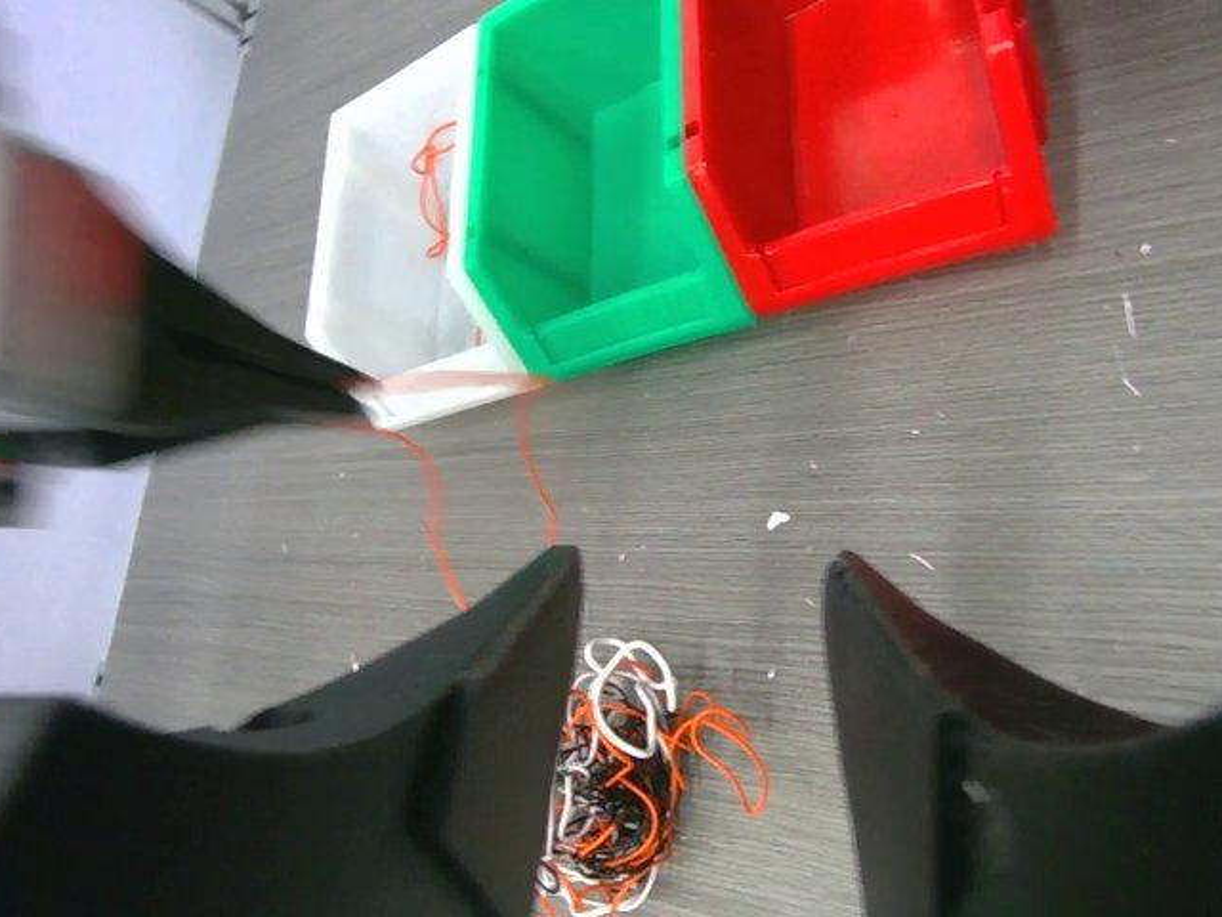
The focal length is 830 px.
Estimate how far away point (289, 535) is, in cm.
54.0
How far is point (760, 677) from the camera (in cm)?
33.7
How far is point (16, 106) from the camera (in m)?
0.683
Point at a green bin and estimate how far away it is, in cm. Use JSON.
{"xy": [596, 268], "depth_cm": 43.4}
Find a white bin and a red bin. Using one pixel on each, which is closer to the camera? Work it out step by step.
White bin: at (400, 316), depth ~ 47.7 cm
Red bin: at (862, 142), depth ~ 36.3 cm
Compare the depths: 36.3 < 47.7
Answer: red bin
